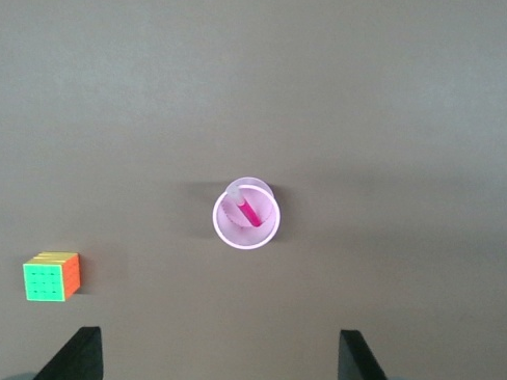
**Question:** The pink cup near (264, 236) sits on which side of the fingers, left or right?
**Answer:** right

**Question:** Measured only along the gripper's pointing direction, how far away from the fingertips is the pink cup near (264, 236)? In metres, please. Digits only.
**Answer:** 0.397

